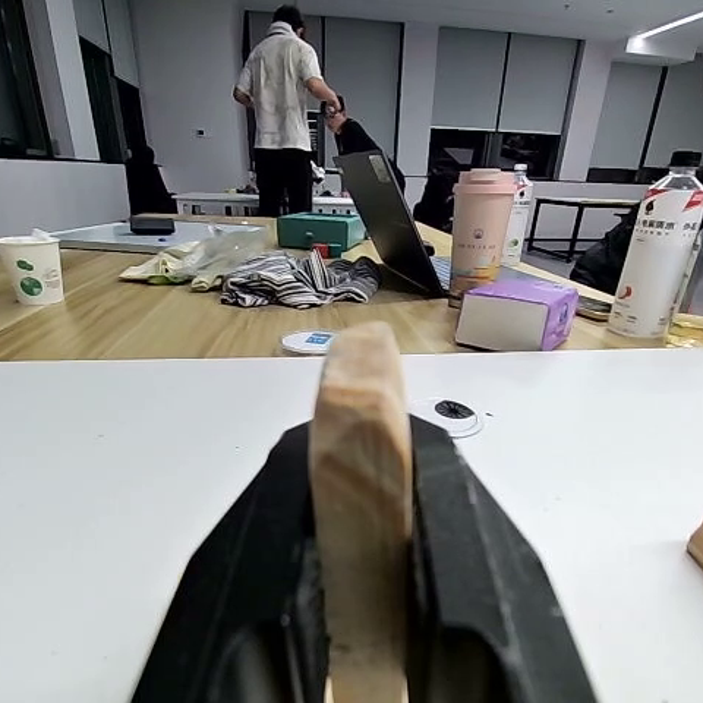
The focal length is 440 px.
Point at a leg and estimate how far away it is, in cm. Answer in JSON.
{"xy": [362, 426], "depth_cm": 5.8}
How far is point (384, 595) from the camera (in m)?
0.065
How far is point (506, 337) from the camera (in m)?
0.394
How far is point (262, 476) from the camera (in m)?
0.071
